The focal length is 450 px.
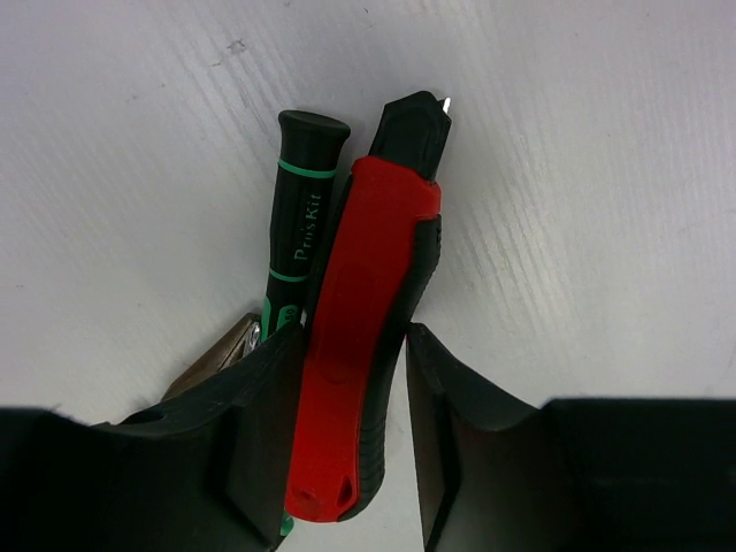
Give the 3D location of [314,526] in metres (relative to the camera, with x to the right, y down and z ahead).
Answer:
(-0.027, 0.116, 0.211)

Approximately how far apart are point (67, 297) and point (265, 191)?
0.278 ft

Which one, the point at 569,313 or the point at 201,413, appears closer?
the point at 201,413

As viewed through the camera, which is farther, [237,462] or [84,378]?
[84,378]

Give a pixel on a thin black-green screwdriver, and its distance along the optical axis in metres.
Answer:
[299,220], 0.130 metres

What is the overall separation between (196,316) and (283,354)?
65 mm

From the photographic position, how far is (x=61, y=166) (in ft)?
0.459

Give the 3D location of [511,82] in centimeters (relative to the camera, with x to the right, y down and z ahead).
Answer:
(4.0, -5.8, 12.8)

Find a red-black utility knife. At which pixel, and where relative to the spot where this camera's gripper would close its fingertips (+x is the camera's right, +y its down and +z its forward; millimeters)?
[363, 334], offset (4, 0, -9)

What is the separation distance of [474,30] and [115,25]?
3.92 inches

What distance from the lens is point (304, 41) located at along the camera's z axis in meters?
0.125

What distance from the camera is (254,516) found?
0.085 meters

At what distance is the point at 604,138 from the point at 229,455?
13.3 cm

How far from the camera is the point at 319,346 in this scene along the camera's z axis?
14.4cm

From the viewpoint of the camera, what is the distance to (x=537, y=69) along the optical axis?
12.7 cm

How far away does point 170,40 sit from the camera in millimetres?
125

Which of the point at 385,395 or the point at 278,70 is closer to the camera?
the point at 278,70

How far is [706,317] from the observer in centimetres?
16.1

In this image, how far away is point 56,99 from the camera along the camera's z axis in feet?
0.431
